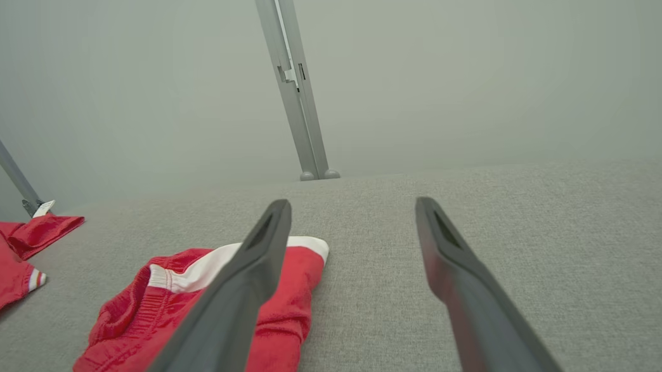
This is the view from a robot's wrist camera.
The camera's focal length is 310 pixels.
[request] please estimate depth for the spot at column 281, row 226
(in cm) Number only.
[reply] 9.9
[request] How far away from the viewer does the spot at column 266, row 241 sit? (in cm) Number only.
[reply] 8.9
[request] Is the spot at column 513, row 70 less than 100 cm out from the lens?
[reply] Yes.
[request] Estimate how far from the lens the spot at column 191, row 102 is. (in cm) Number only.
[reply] 78.2
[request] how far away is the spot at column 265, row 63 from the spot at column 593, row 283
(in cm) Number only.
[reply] 68.0
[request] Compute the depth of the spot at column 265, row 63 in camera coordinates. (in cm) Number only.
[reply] 69.7
